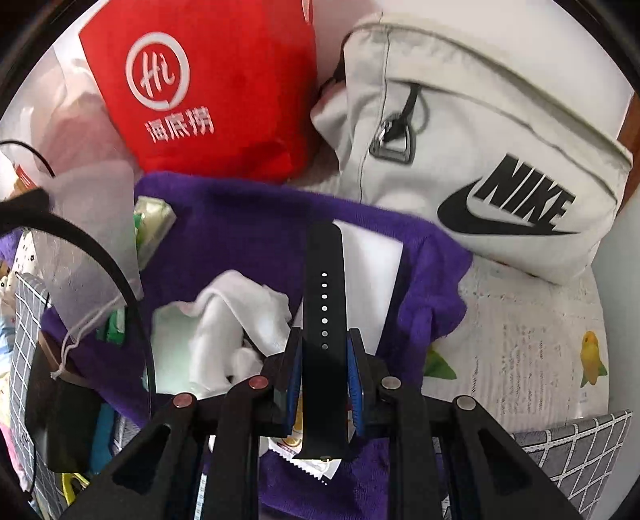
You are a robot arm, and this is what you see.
[request] How far is the crumpled white cloth at [235, 317] from where the picture was taken?
[reply] About 0.118 meters.
[request] What's the straight distance from the black watch strap at [324, 289] over to the beige Nike bag at [481, 160]?
[reply] About 0.135 meters.
[request] Checking: how far is pixel [460, 390] from the white sponge block at [372, 261]?
[reply] About 0.114 meters.
[request] Work out how far the white sponge block at [372, 261] is from the camera's viewpoint.
[reply] About 0.151 meters.
[request] Find the depth of pixel [460, 390].
[reply] About 0.138 meters.
[request] How far off is pixel [169, 351] from whoever took this picture?
[reply] About 0.136 meters.
